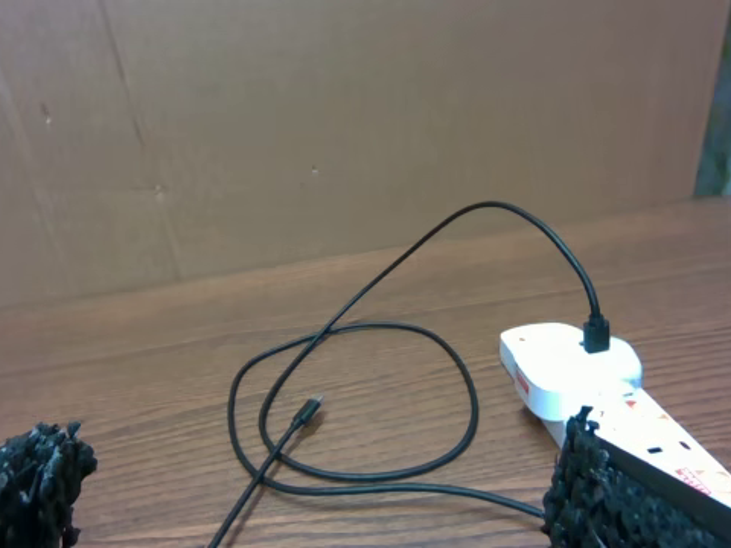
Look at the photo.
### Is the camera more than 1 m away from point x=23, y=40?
No.

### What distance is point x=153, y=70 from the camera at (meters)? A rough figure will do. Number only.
0.52

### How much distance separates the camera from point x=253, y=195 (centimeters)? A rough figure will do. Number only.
59

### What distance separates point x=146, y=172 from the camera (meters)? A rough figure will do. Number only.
0.56

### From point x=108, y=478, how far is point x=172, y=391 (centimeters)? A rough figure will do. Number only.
9

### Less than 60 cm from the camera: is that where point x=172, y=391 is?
Yes.

